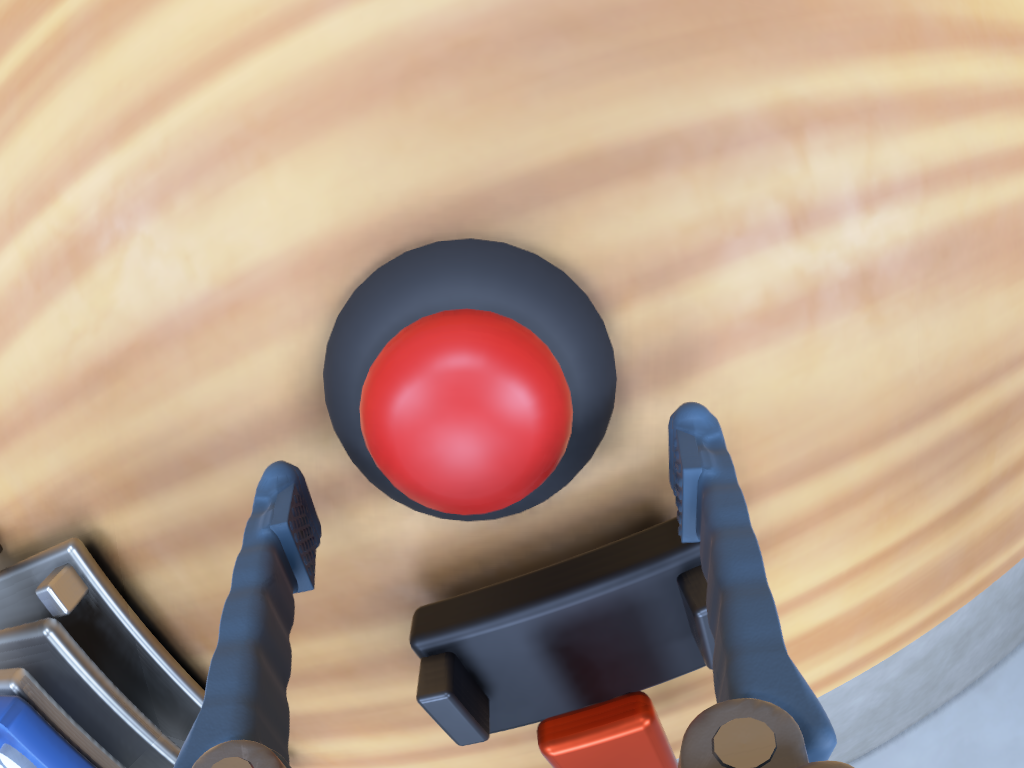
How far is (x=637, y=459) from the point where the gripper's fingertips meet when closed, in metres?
0.071

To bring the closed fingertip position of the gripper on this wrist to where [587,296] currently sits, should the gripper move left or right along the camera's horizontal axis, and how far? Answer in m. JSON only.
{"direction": "right", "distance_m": 0.035}

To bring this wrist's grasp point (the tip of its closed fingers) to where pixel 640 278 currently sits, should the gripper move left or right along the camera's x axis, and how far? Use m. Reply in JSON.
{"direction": "right", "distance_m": 0.056}

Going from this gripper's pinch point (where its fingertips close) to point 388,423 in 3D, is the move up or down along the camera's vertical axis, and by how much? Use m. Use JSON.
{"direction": "up", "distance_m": 0.020}

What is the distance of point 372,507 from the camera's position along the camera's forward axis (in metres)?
0.212

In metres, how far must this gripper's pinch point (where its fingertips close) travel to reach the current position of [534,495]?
0.022

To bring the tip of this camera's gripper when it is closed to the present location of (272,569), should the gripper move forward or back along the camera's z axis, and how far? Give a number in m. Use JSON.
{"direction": "back", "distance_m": 0.055}

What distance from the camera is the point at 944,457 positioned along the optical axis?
0.730 ft

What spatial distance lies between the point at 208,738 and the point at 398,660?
0.649ft

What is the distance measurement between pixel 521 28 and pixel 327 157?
84 millimetres

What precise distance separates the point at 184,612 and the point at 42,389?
14.4 centimetres

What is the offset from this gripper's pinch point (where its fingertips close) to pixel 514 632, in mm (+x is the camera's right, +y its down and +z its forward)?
(10, 67, 15)

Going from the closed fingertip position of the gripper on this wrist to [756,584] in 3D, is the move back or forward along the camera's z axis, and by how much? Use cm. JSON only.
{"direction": "back", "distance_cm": 8.5}

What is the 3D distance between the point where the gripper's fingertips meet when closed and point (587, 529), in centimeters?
7.0

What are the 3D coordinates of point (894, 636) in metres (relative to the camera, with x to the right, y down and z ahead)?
(0.276, 0.182, 0.271)

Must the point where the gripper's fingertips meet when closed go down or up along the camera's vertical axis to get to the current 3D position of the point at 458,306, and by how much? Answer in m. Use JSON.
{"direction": "up", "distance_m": 0.055}

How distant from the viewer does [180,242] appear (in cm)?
17.2

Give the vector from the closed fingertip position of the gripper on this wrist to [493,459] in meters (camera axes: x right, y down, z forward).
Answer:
(0.003, -0.009, -0.023)

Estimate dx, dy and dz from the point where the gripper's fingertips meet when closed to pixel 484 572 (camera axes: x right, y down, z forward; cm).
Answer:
(-0.4, 5.5, 5.1)

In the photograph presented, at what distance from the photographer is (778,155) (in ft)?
0.563
